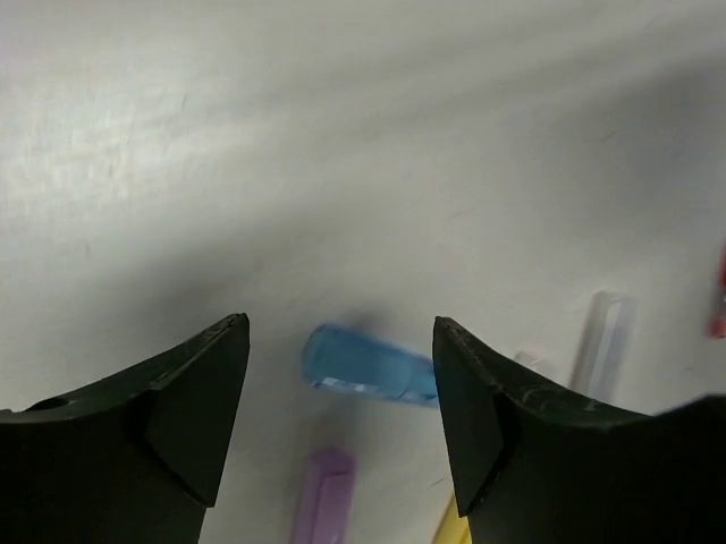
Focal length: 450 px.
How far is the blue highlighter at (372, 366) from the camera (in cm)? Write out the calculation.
Actual size ≈ 2.5 cm
Opposite edges: (366, 395), (379, 341)
Size in the image = √((379 - 366)² + (395 - 341)²) = 56 px
Distance = focal length × actual size / size in the image = 450 × 2.5 / 56 = 20.1 cm
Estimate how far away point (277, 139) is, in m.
0.181
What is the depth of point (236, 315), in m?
0.145
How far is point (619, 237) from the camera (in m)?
0.260
